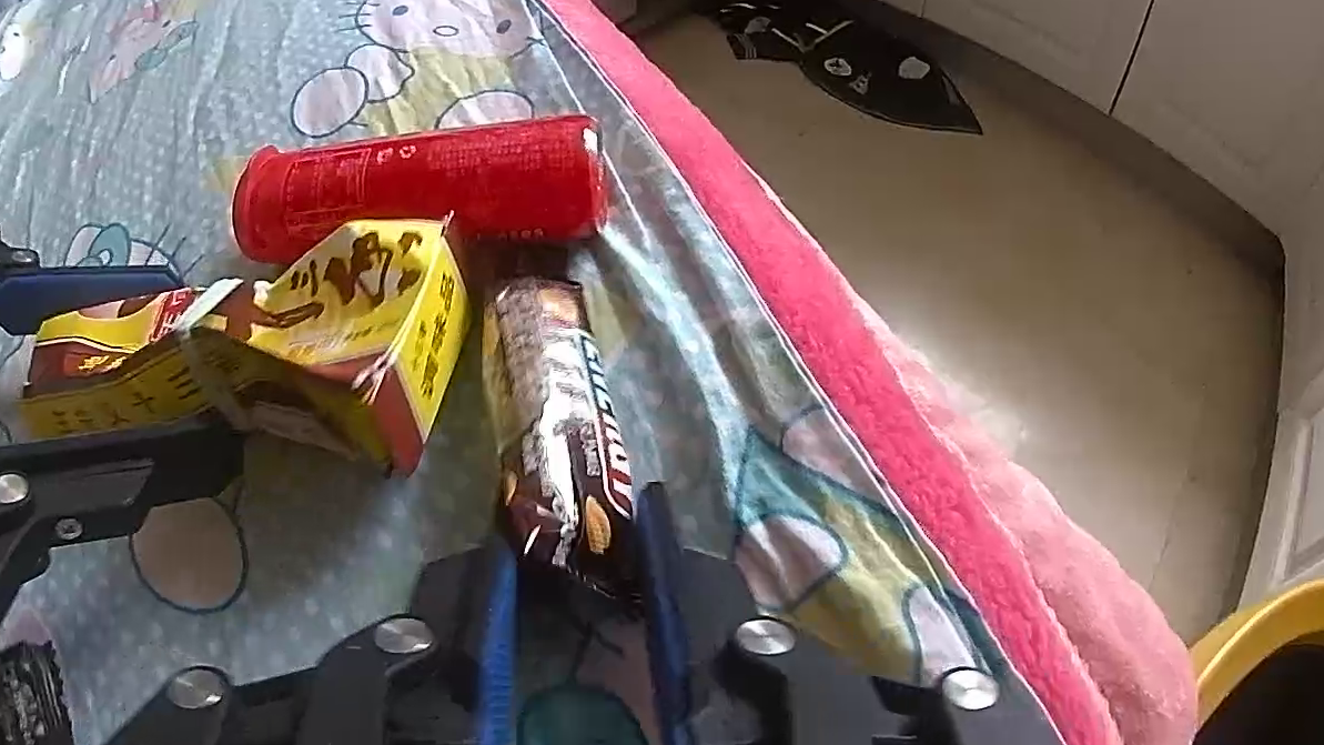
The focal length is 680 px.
Operator: What gripper opening do I need for the brown wrapper? Tell me briefly.
Robot: 2.2 cm wide.
Operator: Say which is nearer to the lens: the tube or the brown wrapper. Tell me briefly.
Robot: The brown wrapper, by the look of it.
Operator: What's the distance from my viewpoint to the bag? Tell me briefly.
Robot: I'd estimate 12.2 cm.
